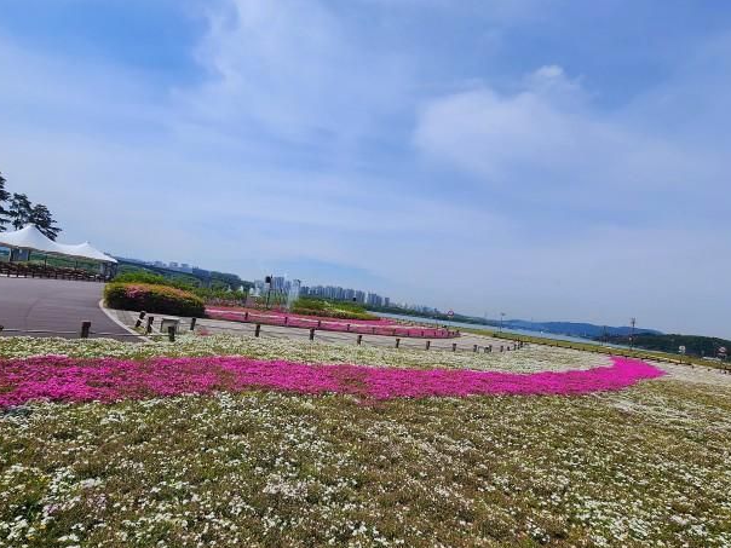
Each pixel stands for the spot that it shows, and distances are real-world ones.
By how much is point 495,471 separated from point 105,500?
8405 millimetres

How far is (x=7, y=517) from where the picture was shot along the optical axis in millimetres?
5408

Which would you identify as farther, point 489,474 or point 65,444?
point 489,474

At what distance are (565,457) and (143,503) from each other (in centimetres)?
1091

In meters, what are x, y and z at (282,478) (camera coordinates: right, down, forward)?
(-1.69, 4.17, 7.75)

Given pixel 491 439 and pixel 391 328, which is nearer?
pixel 491 439

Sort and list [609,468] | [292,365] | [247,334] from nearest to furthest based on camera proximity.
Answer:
[609,468], [292,365], [247,334]

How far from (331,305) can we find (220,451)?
219ft

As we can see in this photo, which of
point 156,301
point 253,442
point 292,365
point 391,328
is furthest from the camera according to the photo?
point 391,328

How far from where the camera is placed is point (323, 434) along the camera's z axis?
1056cm

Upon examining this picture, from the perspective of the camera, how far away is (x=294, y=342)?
2880 centimetres

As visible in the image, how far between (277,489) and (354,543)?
1967 mm

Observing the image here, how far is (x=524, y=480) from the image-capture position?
9424mm

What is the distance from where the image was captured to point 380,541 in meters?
6.11

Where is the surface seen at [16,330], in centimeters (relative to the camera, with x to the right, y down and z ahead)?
(-1667, 278, 1793)

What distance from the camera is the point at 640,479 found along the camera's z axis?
10596 millimetres

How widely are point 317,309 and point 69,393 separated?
176ft

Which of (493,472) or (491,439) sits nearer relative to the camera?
(493,472)

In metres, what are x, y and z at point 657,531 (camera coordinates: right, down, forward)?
(5.70, 5.09, 7.91)

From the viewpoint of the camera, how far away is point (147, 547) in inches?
204

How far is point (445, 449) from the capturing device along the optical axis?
10.8 meters

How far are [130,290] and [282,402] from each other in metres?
28.9

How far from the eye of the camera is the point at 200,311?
3946 centimetres
